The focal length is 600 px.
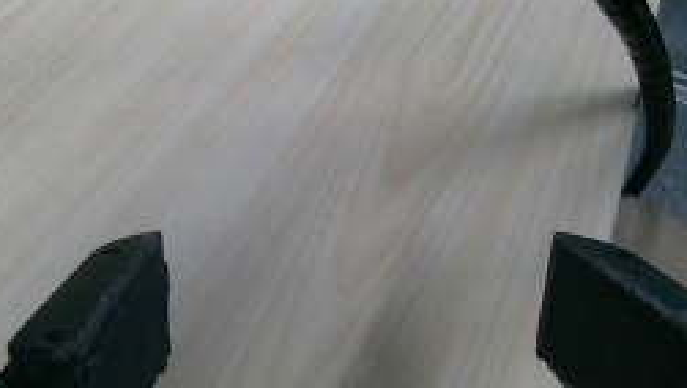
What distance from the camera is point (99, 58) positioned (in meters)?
0.209

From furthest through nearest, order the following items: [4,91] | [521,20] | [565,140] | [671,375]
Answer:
[521,20], [565,140], [4,91], [671,375]

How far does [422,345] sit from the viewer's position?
159 mm

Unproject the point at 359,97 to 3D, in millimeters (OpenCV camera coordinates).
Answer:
(5, -34, 214)

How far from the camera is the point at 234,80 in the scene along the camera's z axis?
211mm

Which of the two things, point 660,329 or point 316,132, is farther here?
point 316,132

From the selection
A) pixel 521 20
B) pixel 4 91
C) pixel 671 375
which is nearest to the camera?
pixel 671 375

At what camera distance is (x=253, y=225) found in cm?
17.5

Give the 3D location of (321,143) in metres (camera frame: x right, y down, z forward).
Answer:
(-0.008, -0.016, 0.198)

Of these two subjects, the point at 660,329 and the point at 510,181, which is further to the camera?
the point at 510,181

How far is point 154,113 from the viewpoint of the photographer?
19.6 cm

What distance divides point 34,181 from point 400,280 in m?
0.113

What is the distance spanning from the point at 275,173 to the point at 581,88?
124 mm

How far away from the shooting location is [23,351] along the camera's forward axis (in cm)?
6.7

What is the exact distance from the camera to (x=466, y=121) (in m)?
0.213

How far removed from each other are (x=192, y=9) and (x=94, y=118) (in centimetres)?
6.5

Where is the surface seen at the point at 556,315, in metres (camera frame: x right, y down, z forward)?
(0.035, 0.020, 0.099)

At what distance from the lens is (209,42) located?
0.222m

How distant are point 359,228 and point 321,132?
40mm

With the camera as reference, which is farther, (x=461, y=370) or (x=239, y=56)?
(x=239, y=56)

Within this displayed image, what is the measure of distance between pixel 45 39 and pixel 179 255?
0.347ft

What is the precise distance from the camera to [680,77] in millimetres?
1268

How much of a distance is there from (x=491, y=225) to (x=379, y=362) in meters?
0.059
